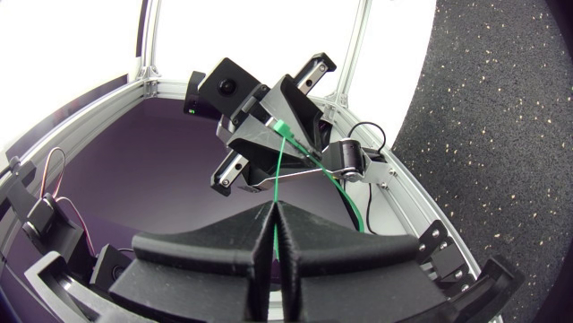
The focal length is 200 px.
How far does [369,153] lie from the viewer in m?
0.432

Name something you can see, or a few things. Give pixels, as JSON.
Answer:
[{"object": "cable tie", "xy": [277, 170]}]

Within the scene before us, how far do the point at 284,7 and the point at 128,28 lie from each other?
545mm

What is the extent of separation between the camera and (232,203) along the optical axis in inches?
61.04

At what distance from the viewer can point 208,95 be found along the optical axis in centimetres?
17.8

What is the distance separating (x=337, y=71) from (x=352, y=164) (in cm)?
46.4

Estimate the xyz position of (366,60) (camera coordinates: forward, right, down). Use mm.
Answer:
(591, 298, -305)

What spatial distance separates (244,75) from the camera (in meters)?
0.179

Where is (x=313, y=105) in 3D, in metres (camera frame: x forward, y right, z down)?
(0.172, 0.031, -0.040)

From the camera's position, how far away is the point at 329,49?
67.1cm

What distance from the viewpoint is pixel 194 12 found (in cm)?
55.2

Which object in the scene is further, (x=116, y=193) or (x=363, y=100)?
(x=116, y=193)

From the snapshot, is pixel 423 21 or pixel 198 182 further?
pixel 198 182

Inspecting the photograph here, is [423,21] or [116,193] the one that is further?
[116,193]

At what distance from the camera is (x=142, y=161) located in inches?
62.53

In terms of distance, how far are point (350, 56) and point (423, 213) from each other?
58.8 cm

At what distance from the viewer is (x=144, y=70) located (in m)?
0.587

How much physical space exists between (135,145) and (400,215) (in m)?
2.192
